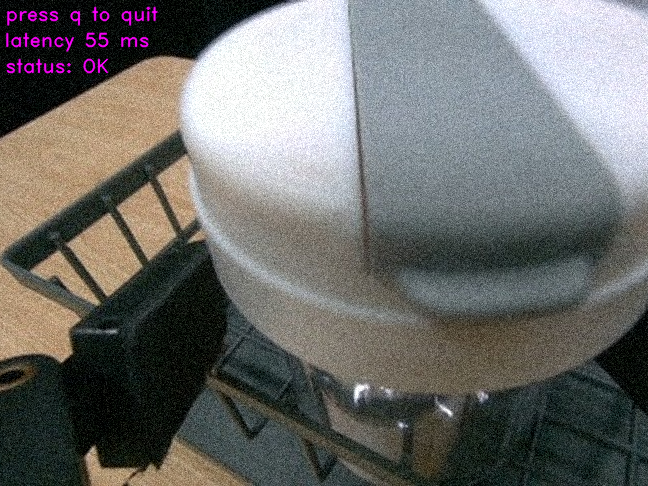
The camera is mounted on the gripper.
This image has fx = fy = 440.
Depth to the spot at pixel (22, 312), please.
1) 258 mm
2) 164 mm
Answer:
1) 258 mm
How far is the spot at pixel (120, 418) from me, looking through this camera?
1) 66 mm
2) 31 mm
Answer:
1) 66 mm
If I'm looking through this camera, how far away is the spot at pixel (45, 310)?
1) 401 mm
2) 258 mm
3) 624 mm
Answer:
2) 258 mm
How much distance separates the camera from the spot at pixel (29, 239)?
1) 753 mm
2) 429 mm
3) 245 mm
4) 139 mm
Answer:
4) 139 mm
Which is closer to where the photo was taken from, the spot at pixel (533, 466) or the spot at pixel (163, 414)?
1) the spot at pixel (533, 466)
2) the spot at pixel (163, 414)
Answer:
2) the spot at pixel (163, 414)
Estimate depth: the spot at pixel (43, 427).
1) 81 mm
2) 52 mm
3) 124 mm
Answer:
2) 52 mm
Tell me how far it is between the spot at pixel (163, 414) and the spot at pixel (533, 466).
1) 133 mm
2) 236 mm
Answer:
1) 133 mm
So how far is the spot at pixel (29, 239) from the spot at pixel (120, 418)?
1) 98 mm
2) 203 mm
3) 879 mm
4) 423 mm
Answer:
1) 98 mm
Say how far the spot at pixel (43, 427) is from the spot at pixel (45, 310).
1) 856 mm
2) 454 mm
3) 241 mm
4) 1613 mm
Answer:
3) 241 mm
